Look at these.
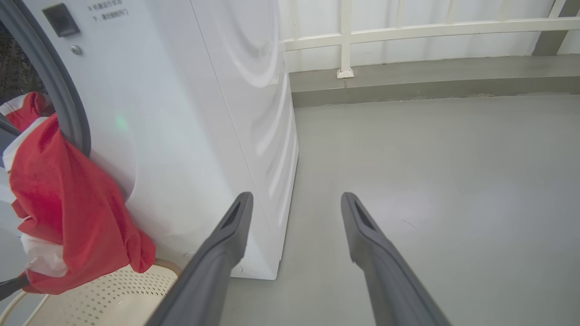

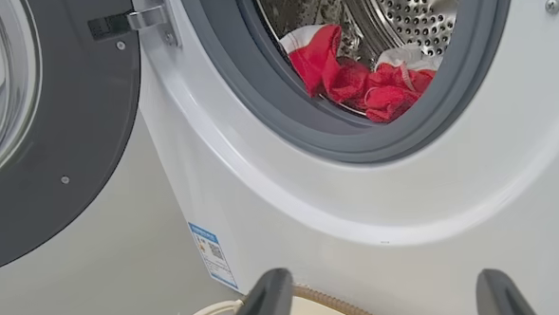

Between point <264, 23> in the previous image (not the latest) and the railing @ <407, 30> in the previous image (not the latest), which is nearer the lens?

point <264, 23> in the previous image (not the latest)

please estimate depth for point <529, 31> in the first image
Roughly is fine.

roughly 33 inches

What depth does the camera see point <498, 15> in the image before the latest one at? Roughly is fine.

roughly 32 inches

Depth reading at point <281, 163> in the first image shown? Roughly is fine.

roughly 19 inches

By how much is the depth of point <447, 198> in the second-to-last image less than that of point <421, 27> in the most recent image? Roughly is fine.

6 inches

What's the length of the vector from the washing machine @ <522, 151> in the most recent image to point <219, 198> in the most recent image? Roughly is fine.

roughly 15 inches

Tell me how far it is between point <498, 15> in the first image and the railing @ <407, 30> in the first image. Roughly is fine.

roughly 15 inches

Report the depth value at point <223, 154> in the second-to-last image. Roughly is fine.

roughly 9 inches

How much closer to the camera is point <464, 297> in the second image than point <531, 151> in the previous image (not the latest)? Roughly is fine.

8 inches

